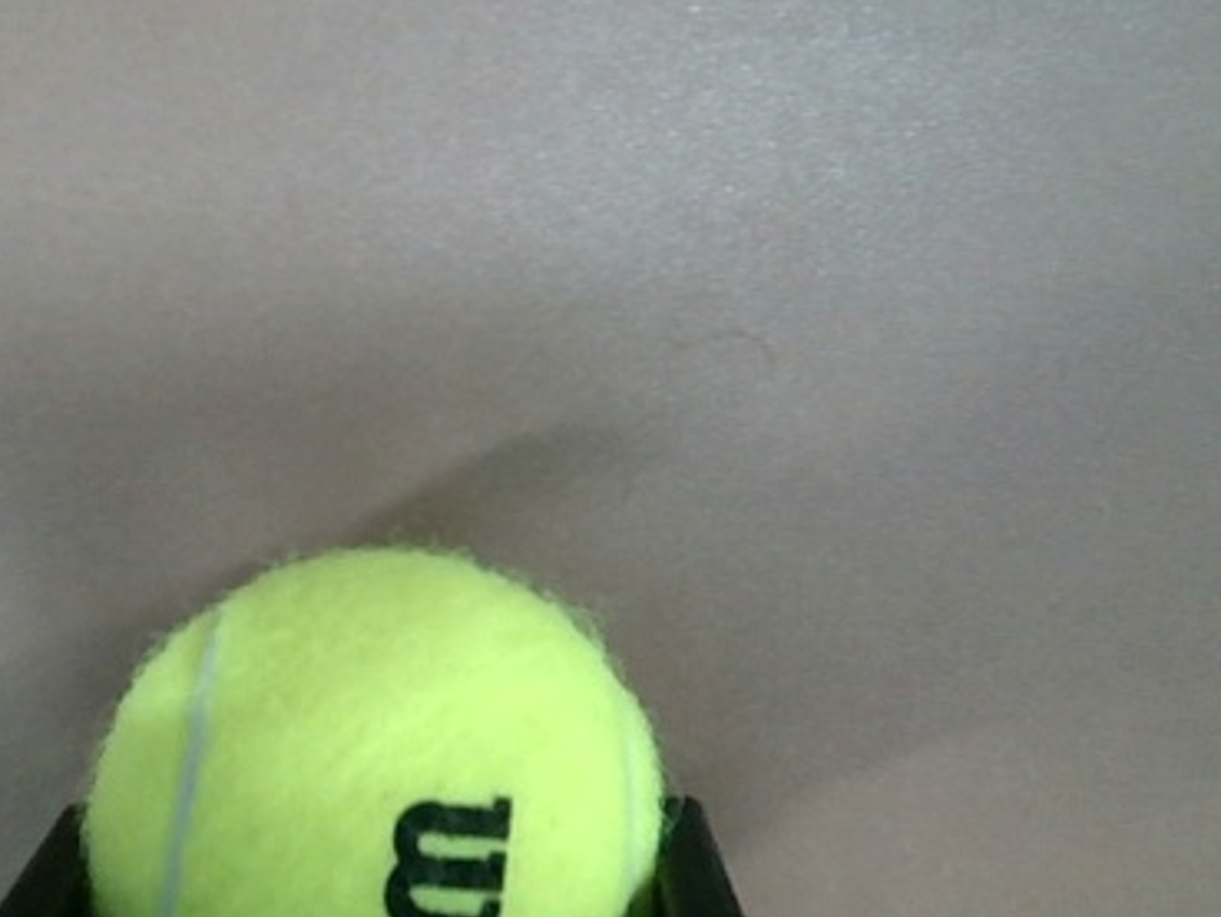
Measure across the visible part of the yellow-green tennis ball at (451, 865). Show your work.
True span ≈ 5.9 cm
Endpoints: (90, 865), (653, 865)
Span in pixels = 653 − 90 = 563 px
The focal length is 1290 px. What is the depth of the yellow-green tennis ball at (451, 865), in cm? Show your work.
Distance from the camera = focal length × true span / span in pixels = 1290 × 5.9 / 563 = 13.5 cm
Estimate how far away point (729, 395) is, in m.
0.183
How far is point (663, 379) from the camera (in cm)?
18.2
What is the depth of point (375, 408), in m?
0.181
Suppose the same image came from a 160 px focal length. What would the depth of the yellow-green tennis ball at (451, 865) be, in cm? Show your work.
Distance from the camera = focal length × true span / span in pixels = 160 × 5.9 / 563 = 1.7 cm
